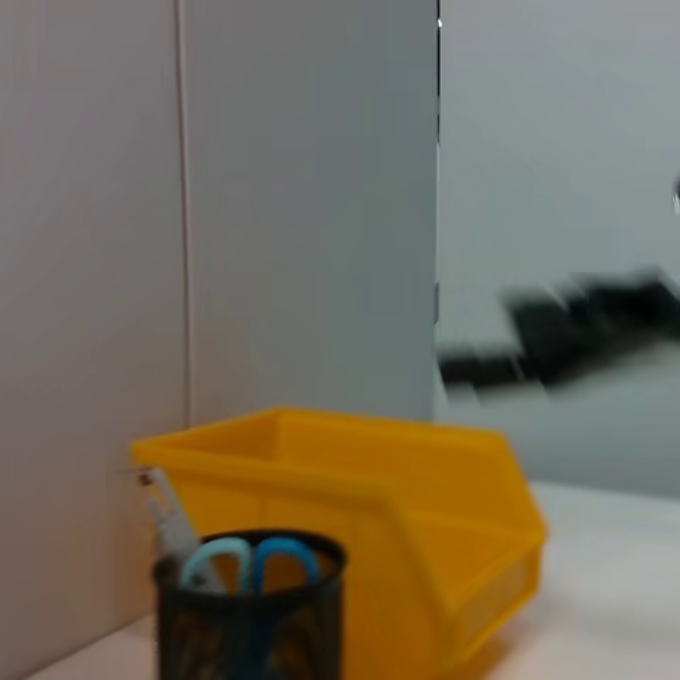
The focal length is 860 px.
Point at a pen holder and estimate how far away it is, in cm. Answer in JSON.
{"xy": [281, 633], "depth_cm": 35.3}
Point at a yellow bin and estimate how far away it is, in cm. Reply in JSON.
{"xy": [432, 513], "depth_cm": 57.7}
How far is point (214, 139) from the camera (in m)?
0.61
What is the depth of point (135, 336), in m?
0.55
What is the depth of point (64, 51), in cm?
49.1
